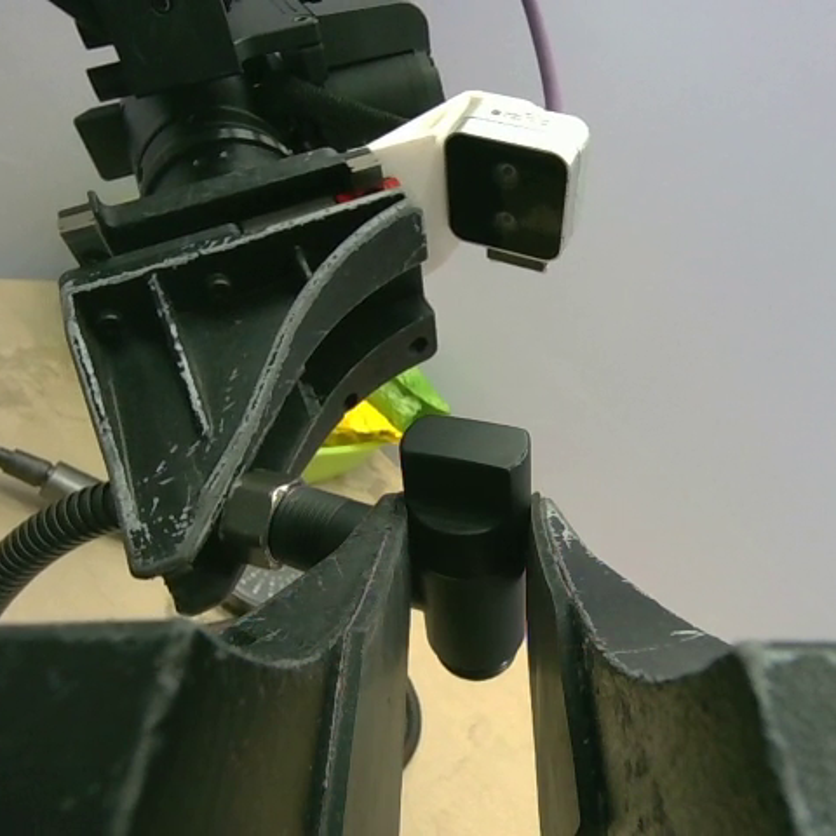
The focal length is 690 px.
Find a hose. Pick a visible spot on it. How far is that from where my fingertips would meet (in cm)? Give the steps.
Where the fingertips would meet: pixel (468, 511), depth: about 14.9 cm
Hose: pixel (84, 514), depth: about 17.4 cm
Ahead = object depth - fingertip depth = 17.4 - 14.9 = 2.5 cm
Right of the fingertips: about -9.9 cm
Down from the fingertips: about 0.4 cm
Distance = sqrt(ahead^2 + right^2 + down^2) = sqrt(2.5^2 + (-9.9)^2 + 0.4^2) = 10.2 cm
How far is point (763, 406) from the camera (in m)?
0.733
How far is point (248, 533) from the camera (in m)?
0.160
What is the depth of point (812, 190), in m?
0.674
